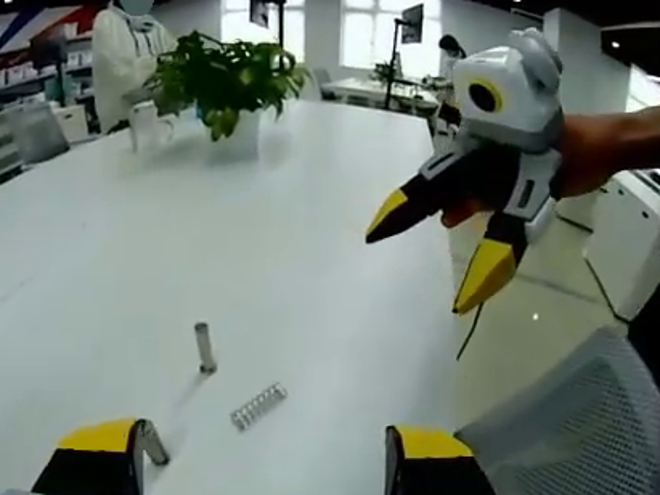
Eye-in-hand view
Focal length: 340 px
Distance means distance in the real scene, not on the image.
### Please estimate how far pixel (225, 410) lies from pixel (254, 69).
I get 69.4 centimeters.

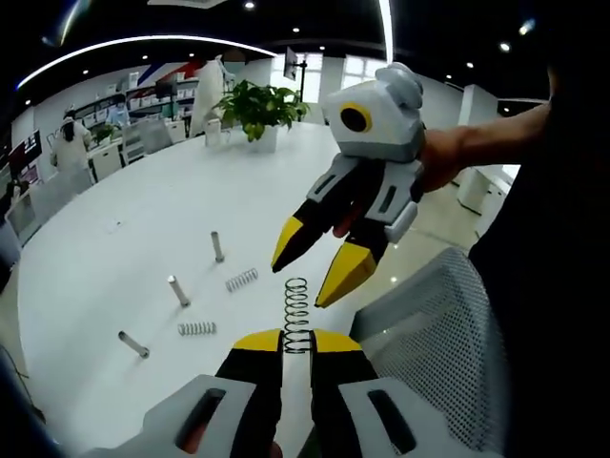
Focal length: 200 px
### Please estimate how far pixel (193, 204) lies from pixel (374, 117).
I get 47.1 centimeters.

